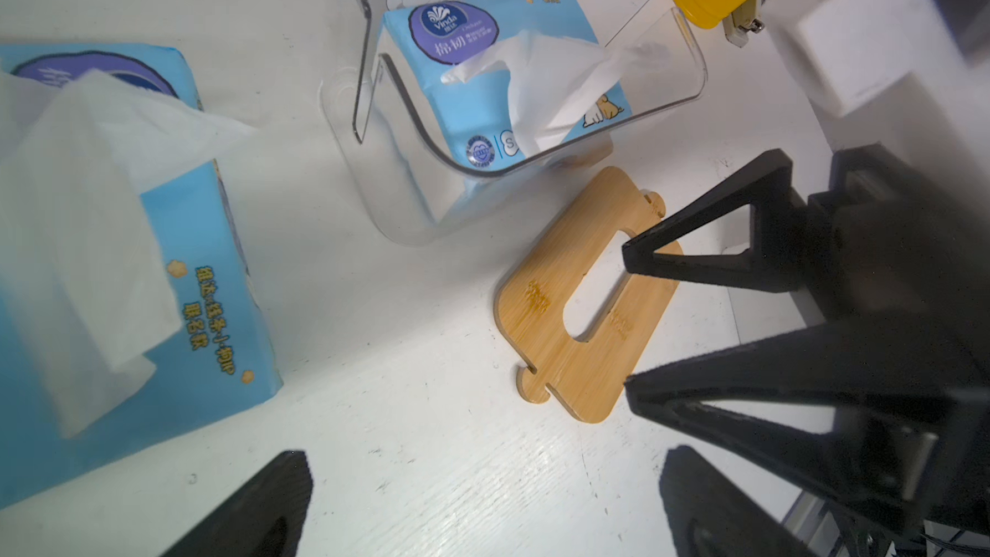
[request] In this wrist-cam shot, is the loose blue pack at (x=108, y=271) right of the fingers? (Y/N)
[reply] N.
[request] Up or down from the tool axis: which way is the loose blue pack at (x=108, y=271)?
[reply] Up.
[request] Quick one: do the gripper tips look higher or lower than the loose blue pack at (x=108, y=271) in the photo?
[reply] Lower.
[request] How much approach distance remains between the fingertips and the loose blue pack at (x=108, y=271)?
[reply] 0.2in.
